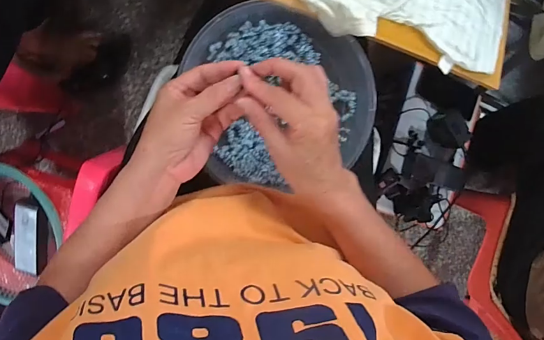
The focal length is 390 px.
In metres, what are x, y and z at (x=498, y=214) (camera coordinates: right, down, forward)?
(0.497, 0.118, 0.773)

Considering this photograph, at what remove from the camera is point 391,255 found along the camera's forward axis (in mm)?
389

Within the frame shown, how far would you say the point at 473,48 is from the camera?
476 mm

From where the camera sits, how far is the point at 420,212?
79.0 cm

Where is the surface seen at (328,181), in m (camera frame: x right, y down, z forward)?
(0.051, 0.011, 0.358)

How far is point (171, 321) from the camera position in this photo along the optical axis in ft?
0.78

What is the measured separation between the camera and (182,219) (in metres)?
0.37

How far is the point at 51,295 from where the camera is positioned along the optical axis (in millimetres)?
308

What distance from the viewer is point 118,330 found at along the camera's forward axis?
23.1 centimetres

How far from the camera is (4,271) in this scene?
60.2cm

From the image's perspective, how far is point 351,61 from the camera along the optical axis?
0.48 metres

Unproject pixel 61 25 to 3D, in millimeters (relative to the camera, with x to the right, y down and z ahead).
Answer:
(-525, -329, 818)
